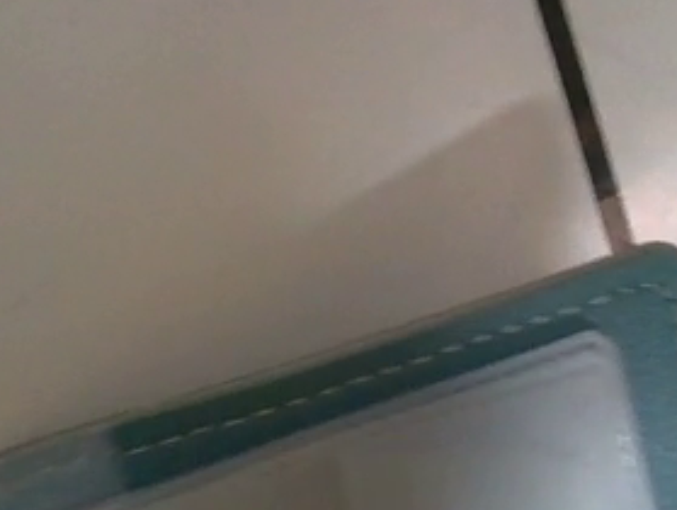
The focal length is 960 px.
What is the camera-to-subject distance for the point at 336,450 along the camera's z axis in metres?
0.103

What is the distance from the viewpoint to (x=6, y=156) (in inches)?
3.48

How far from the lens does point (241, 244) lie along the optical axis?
0.098 m

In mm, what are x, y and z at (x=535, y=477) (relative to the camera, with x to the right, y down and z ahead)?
(24, 27, 114)

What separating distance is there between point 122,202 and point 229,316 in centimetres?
1.5

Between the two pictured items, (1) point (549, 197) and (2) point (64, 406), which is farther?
(1) point (549, 197)

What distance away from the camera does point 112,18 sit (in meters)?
0.091

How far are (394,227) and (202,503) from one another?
0.116 ft

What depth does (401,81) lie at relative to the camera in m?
0.103

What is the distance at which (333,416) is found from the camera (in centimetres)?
10.3

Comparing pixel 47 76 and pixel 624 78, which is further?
pixel 624 78

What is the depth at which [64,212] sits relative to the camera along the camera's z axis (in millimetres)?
91

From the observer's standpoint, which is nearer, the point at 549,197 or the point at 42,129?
the point at 42,129

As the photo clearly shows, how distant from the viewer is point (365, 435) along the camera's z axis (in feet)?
0.343

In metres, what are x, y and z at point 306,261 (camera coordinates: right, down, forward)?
(-0.003, 0.001, 0.101)

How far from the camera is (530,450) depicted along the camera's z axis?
0.370ft

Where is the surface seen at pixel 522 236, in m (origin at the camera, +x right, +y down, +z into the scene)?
(0.022, -0.002, 0.112)

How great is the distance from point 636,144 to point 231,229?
53 millimetres
